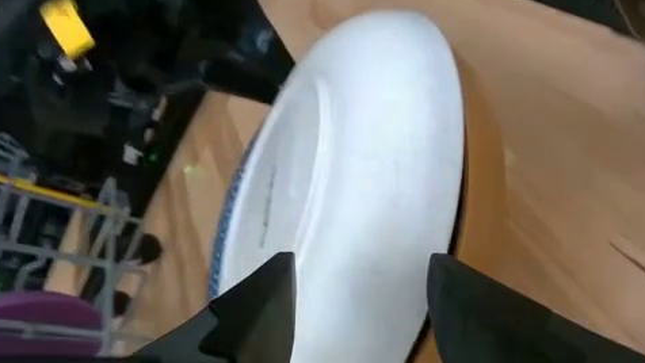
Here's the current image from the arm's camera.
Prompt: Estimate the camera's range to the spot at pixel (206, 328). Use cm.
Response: The camera is 6.5 cm from the spot at pixel (206, 328).

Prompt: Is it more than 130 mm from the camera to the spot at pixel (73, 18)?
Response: Yes

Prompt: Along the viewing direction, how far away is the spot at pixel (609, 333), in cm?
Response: The camera is 13.5 cm from the spot at pixel (609, 333).

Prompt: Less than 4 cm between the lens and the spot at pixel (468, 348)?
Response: No

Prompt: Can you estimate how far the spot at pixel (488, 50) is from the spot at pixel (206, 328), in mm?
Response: Approximately 187 mm.

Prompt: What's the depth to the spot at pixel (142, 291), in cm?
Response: 49.1 cm from the camera.

